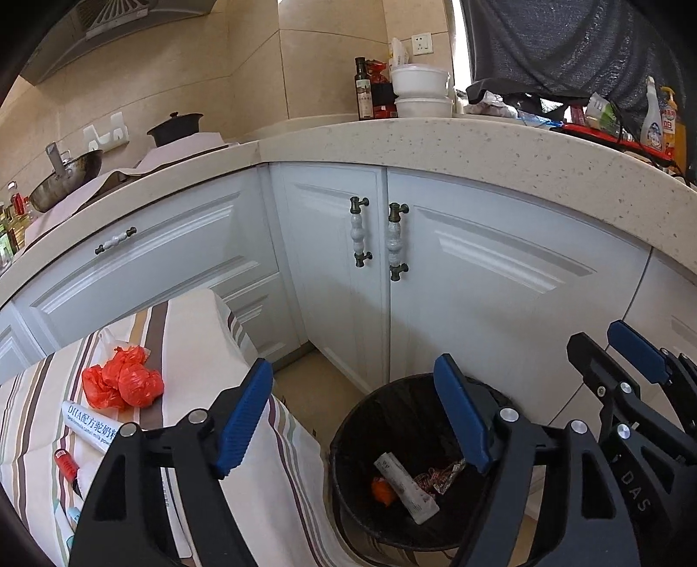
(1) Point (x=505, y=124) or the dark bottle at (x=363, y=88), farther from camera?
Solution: the dark bottle at (x=363, y=88)
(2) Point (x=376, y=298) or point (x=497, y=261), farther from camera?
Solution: point (x=376, y=298)
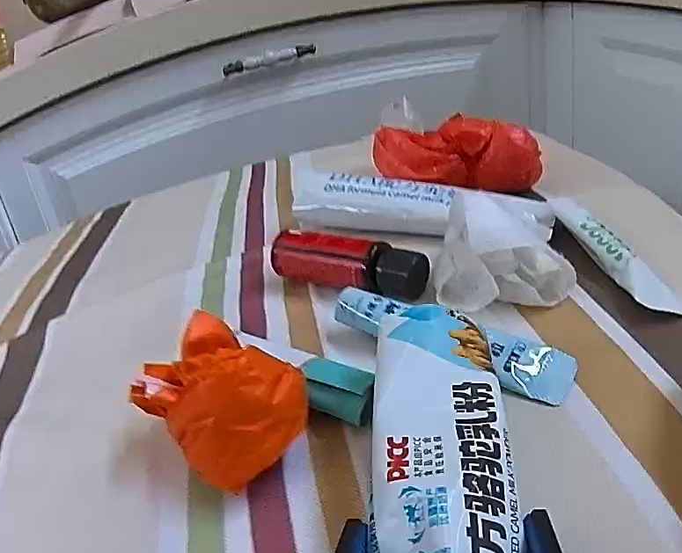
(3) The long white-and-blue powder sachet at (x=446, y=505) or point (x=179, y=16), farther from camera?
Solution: point (x=179, y=16)
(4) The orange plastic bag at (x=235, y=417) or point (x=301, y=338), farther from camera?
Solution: point (x=301, y=338)
